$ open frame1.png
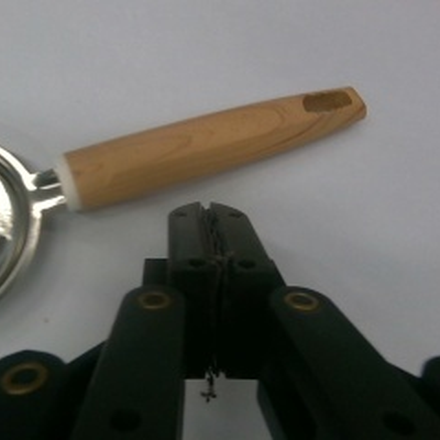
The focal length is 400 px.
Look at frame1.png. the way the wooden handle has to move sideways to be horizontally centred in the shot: right.
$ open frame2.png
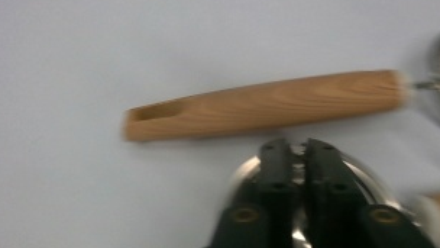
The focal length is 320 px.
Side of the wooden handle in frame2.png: right.
